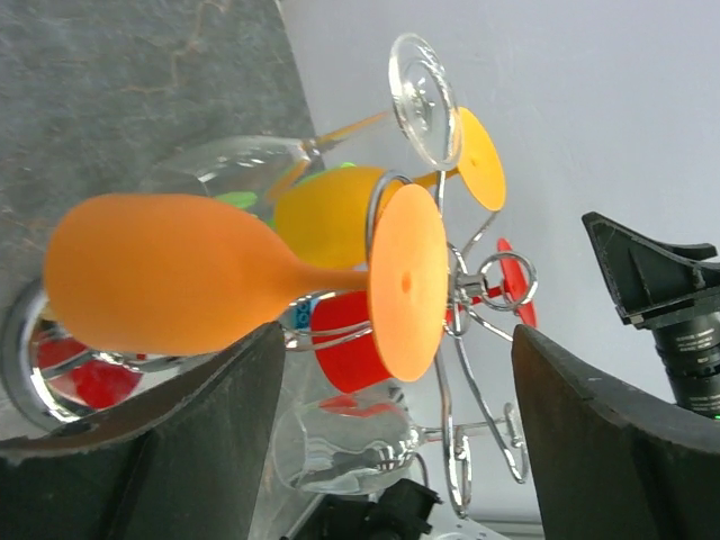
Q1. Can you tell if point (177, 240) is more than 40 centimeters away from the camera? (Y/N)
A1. N

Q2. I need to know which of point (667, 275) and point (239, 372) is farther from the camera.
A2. point (667, 275)

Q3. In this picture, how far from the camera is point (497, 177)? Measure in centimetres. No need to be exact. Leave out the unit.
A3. 35

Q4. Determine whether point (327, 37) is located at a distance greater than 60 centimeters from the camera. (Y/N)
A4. Y

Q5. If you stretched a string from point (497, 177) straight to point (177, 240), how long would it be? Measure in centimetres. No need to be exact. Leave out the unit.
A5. 23

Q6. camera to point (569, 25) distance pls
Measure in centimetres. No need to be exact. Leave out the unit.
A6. 65

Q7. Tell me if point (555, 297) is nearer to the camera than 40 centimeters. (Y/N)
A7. N

